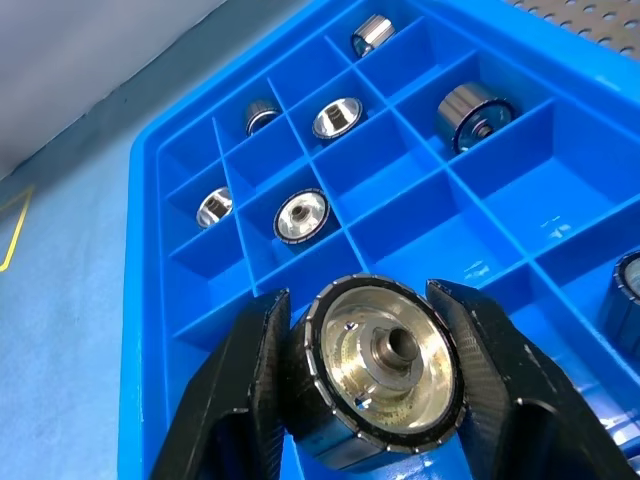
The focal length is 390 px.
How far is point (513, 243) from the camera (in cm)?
14.0
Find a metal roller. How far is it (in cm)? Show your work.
Position in the image: (372, 385)
Endpoints: (334, 281), (395, 460)
Apparent size = √((395 − 334)² + (460 − 281)²) = 189 px
True size ≈ 3.9 cm
Distance from the camera = focal length × true size ÷ apparent size = 390 × 3.9 ÷ 189 = 8.0 cm
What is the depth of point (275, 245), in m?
0.233
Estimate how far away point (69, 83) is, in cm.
51.4
